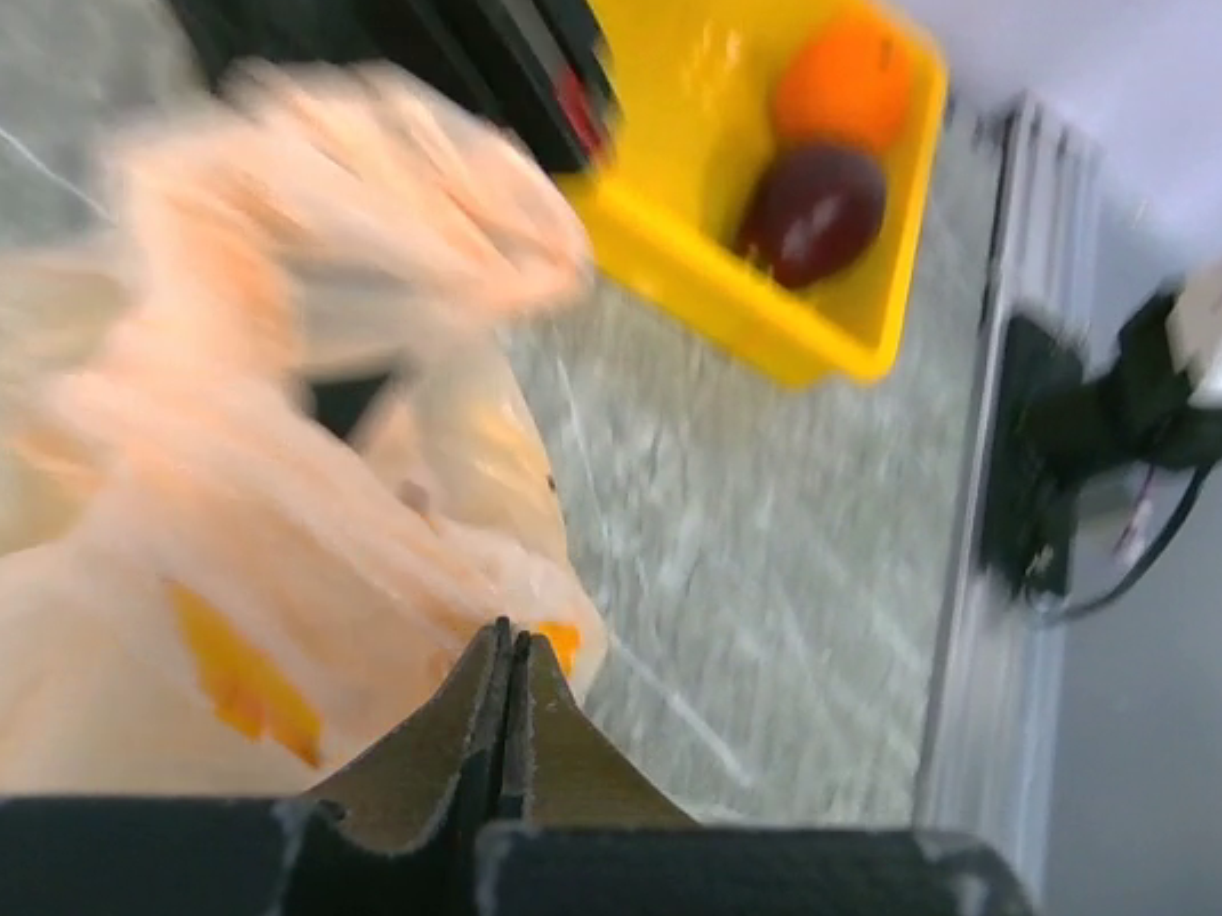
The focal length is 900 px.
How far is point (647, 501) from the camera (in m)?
0.442
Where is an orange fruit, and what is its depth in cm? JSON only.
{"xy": [843, 92], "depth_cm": 49.4}
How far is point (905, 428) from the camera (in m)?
0.537
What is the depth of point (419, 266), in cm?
17.6
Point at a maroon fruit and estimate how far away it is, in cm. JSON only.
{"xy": [814, 218], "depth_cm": 45.2}
